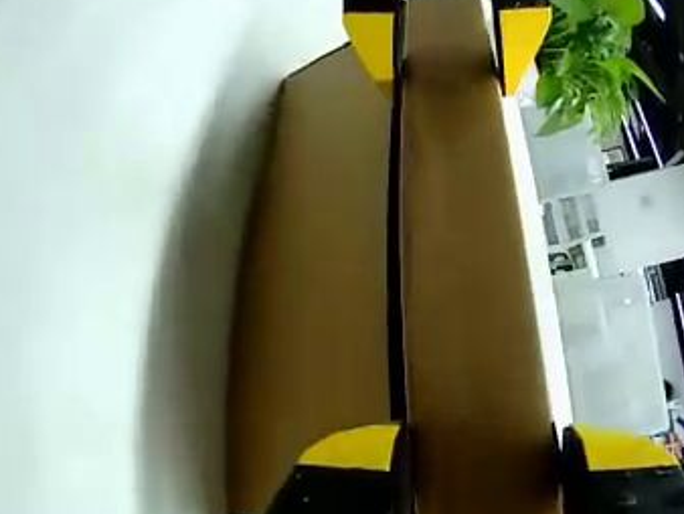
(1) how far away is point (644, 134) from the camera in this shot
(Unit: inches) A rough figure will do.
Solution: I'd estimate 164 inches.
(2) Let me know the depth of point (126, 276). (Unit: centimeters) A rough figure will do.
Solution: Estimated at 16 centimeters.
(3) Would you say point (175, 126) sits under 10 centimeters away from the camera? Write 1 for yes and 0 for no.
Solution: 0
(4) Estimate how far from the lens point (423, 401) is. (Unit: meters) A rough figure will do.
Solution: Point (423, 401) sits about 0.11 meters away.
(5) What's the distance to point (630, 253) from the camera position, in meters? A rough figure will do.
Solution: 4.44 meters from the camera.
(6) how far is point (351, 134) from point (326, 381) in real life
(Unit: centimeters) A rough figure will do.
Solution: About 11 centimeters.
